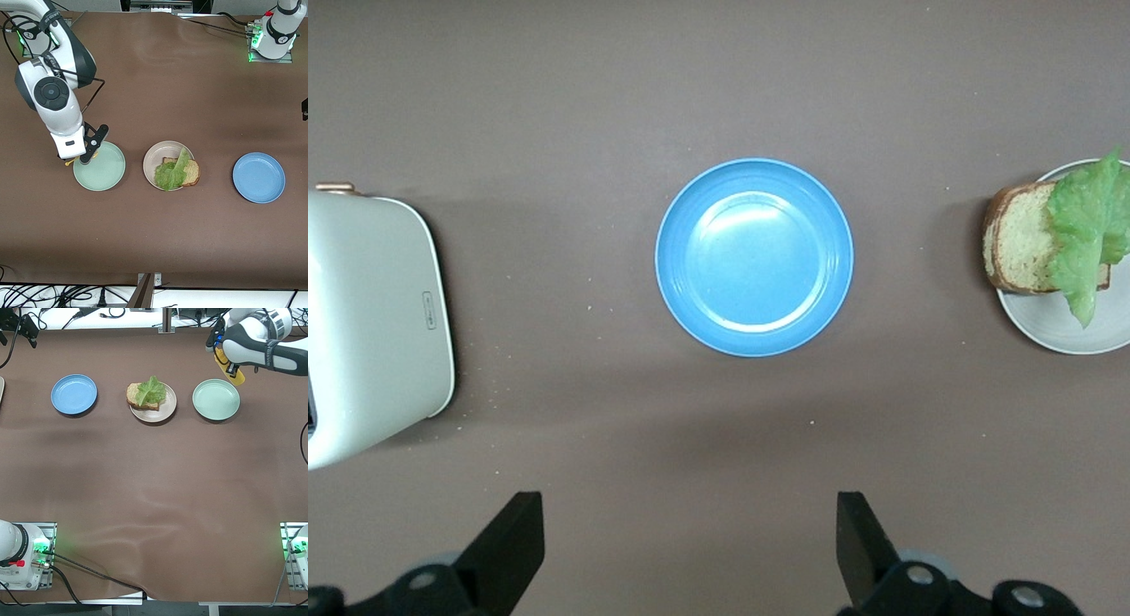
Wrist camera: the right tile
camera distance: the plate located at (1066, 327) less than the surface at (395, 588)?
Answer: no
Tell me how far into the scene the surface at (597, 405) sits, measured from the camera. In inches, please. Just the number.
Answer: 21.4
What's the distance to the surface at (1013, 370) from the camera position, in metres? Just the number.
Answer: 0.539
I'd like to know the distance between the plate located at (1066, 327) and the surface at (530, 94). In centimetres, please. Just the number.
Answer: 60.9
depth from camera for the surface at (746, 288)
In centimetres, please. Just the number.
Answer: 51.7
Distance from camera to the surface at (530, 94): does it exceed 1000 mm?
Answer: no
